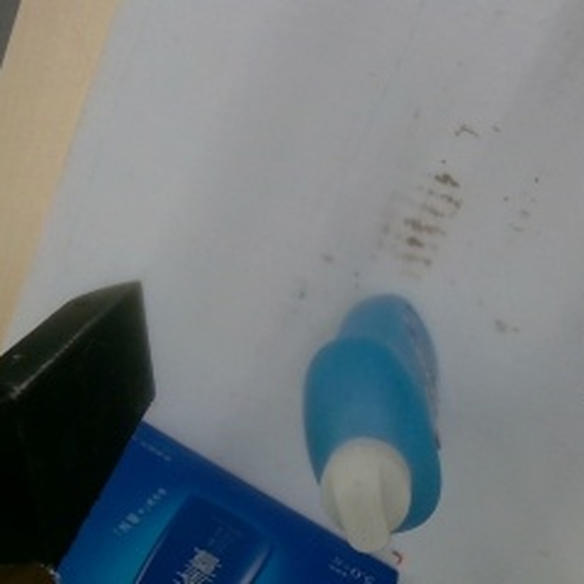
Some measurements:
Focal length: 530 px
Quick check: width of the white cap? (in metres) Leave out the unit.
=> 0.030
What's the spatial distance between the white cap located at <366, 478> and the bottle located at <371, 383>? (in metres) Leave out the unit.
=> 0.043
Tell me how far into the scene the bottle located at <371, 383> sits, measured from the camera. (in metres) Leave out the unit.
=> 0.216
